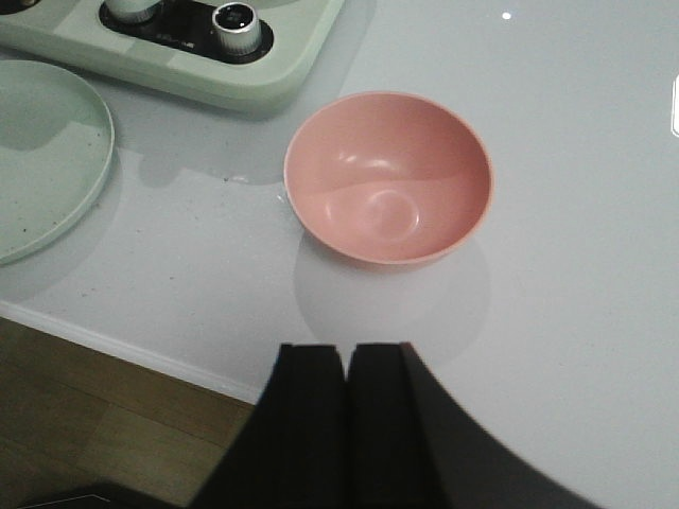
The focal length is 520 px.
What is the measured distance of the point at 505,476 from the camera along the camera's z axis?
0.070 meters

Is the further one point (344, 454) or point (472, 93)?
point (472, 93)

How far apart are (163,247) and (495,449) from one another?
32.8cm

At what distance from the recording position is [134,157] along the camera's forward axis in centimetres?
40.3

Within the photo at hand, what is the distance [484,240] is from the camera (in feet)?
1.249

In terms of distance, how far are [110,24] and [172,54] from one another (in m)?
0.054

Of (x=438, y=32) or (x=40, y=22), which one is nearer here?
(x=40, y=22)

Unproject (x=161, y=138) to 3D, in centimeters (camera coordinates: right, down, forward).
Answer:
(-13.7, -8.2, 41.3)

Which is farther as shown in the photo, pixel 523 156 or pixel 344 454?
pixel 523 156

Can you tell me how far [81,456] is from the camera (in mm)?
1023

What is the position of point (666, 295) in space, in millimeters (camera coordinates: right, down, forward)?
(229, 37, 365)

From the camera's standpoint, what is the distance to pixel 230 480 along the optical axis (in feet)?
0.234

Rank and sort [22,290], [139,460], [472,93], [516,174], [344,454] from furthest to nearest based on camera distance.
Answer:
[139,460]
[472,93]
[516,174]
[22,290]
[344,454]

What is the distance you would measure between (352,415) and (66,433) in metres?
1.149

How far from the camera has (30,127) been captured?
0.409 m

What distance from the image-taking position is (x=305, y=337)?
0.343 m

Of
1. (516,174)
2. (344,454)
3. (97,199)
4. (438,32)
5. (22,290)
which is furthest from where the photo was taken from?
(438,32)

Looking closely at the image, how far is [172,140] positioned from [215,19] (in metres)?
0.099

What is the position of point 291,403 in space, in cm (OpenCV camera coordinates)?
(-0.8, 2.7, 8.9)

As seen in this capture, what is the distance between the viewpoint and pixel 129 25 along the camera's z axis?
384mm

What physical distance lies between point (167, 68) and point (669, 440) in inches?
16.06

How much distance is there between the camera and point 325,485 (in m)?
0.070

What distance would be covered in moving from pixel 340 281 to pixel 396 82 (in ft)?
0.638
